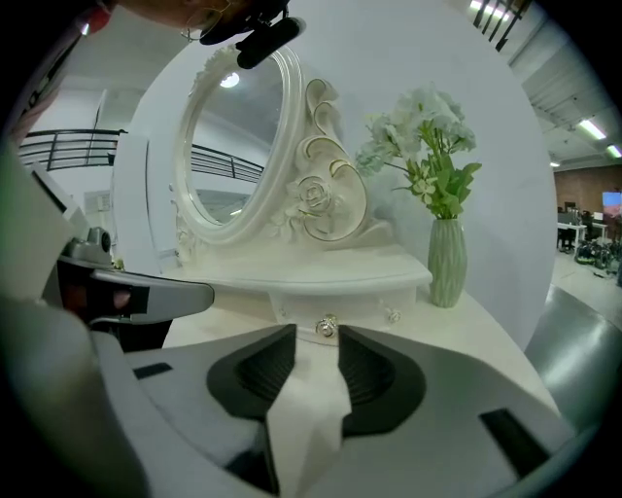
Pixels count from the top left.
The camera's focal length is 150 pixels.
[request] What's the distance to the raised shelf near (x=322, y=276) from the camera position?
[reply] 13.2 centimeters
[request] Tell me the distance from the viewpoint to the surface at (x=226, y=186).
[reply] 338.1 centimeters
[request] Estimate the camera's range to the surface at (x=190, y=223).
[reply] 37.1 centimeters
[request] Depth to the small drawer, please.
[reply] 13.4 centimeters
